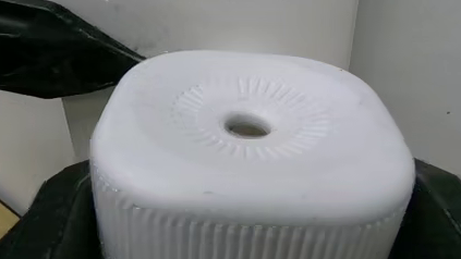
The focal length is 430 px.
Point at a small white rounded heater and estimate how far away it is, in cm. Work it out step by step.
Position in the image: (254, 173)
Endpoints: (96, 199), (400, 219)
Size in the image = sqrt((400 - 96)**2 + (219 - 199)**2) = 305 px
Physical size ~ 5.0 cm
Distance = focal length * physical size / size in the image = 430 * 5.0 / 305 = 7.0 cm
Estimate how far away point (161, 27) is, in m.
0.119
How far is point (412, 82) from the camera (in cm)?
14.8
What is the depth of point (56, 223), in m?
0.069
